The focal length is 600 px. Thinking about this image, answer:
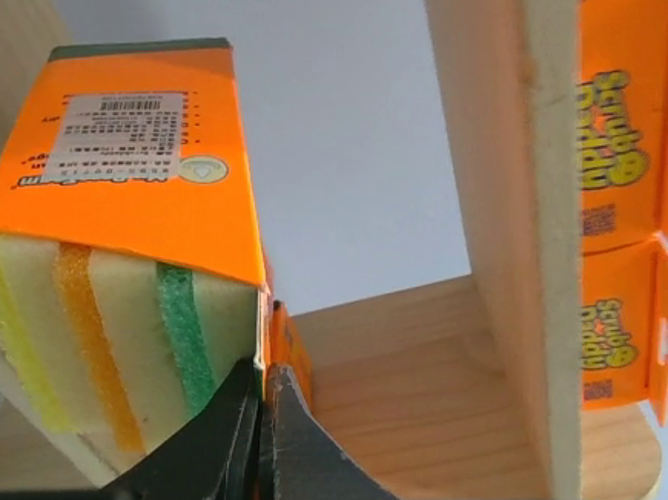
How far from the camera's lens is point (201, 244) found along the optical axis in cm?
13.3

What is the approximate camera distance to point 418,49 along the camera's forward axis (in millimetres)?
492

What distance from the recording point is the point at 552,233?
0.20 meters

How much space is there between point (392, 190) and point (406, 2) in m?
0.17

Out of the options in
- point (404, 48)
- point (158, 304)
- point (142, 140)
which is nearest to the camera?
point (158, 304)

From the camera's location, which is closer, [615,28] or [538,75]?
[538,75]

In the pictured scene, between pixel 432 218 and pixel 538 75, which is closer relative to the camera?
pixel 538 75

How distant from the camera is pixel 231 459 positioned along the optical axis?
85 mm

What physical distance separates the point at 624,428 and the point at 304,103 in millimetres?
339

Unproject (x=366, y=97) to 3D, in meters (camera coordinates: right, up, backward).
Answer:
(0.027, 0.128, -0.512)

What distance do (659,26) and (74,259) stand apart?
18.3cm

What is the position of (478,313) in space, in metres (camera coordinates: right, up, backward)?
(0.102, -0.046, -0.432)

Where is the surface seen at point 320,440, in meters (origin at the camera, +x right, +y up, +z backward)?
(-0.002, -0.030, -0.093)

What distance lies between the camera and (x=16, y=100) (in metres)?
0.27

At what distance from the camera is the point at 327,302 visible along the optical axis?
2.113 feet

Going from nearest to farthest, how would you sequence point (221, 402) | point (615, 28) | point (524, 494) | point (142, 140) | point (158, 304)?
1. point (221, 402)
2. point (158, 304)
3. point (142, 140)
4. point (615, 28)
5. point (524, 494)

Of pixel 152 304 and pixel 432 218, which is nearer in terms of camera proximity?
pixel 152 304

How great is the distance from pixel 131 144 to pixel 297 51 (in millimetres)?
350

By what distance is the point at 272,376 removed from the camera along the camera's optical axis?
5.07 inches

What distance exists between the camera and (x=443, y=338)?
0.42 metres

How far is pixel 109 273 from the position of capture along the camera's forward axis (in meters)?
0.13

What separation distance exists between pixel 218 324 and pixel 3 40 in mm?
217

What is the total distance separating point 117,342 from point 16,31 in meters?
0.22
